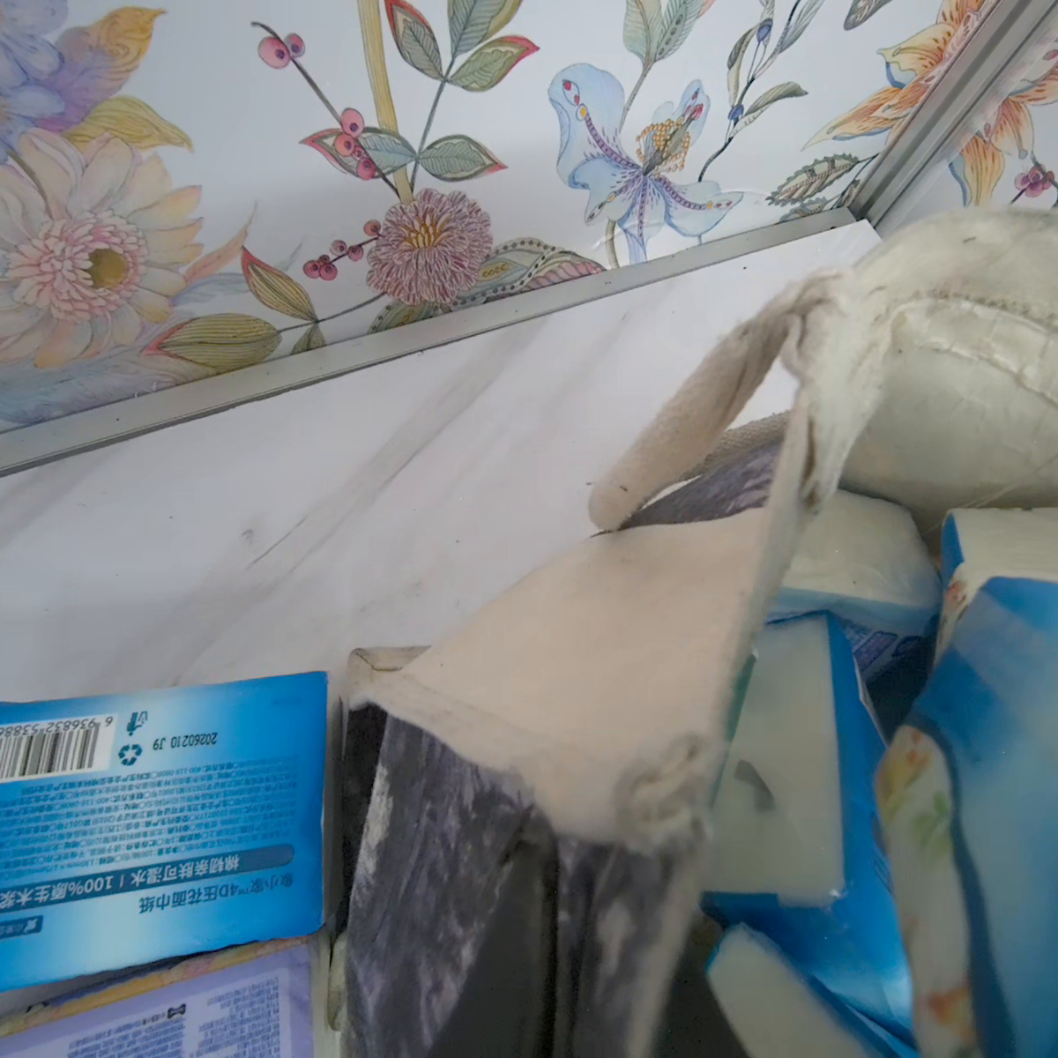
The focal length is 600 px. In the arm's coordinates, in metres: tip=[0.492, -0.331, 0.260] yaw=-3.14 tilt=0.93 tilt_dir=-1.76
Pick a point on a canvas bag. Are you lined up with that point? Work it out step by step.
Canvas bag: pixel (1026, 361)
Where the gripper would land if lowered straight down: (468, 826)
Gap right in the picture ≈ 0.131 m
Gap up in the picture ≈ 0.116 m
Picture right, in the arm's axes = (cos(yaw), sin(yaw)) = (cos(-3.14), sin(-3.14)) = (-1.000, -0.002)
Picture up, in the arm's axes = (-sin(yaw), cos(yaw)) = (0.002, -1.000)
Move = gap right * picture right + gap up * picture up = 0.131 * (-1.000, -0.002) + 0.116 * (0.002, -1.000) = (-0.131, -0.116) m
Target = tip + move = (0.492, -0.331) + (-0.131, -0.116) = (0.361, -0.447) m
Distance to move = sqrt((-0.131)^2 + (-0.116)^2) = 0.175 m
Lined up (within 0.02 m)? 0.175 >= 0.02, so no
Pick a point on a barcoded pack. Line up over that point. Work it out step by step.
Barcoded pack: pixel (127, 821)
Where the gripper would land if lowered straight down: (468, 826)
Gap right in the picture ≈ -0.131 m
Gap up in the picture ≈ 0.003 m
Picture right, in the arm's axes = (cos(yaw), sin(yaw)) = (cos(-3.14), sin(-3.14)) = (-1.000, -0.002)
Picture up, in the arm's axes = (-sin(yaw), cos(yaw)) = (0.002, -1.000)
Move = gap right * picture right + gap up * picture up = -0.131 * (-1.000, -0.002) + 0.003 * (0.002, -1.000) = (0.131, -0.003) m
Target = tip + move = (0.492, -0.331) + (0.131, -0.003) = (0.623, -0.334) m
Distance to move = sqrt(0.131^2 + (-0.003)^2) = 0.131 m
Lined up before the move (within 0.02 m)? 0.131 >= 0.02, so no
